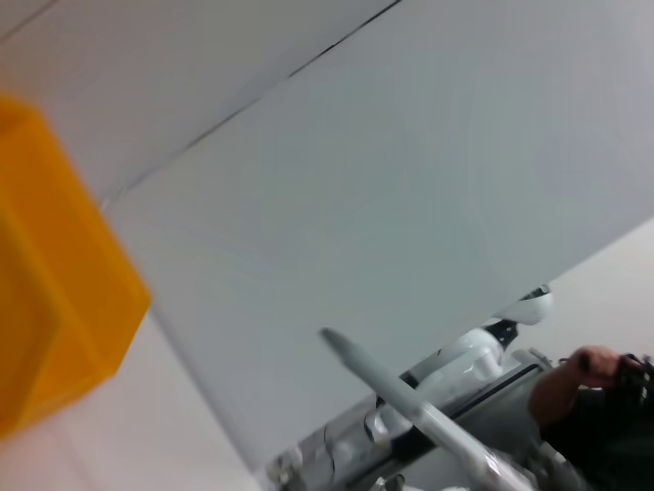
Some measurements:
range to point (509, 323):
2.060 metres
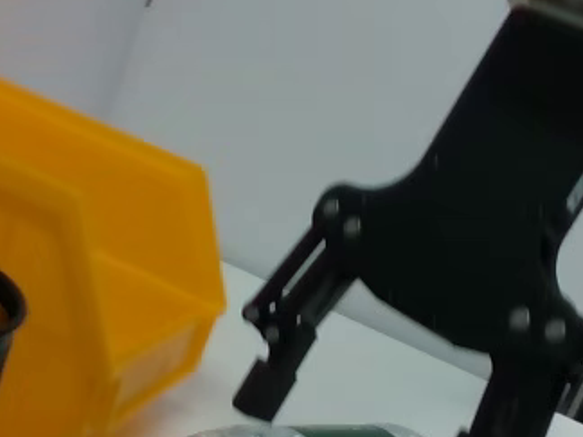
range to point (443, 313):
0.326 metres
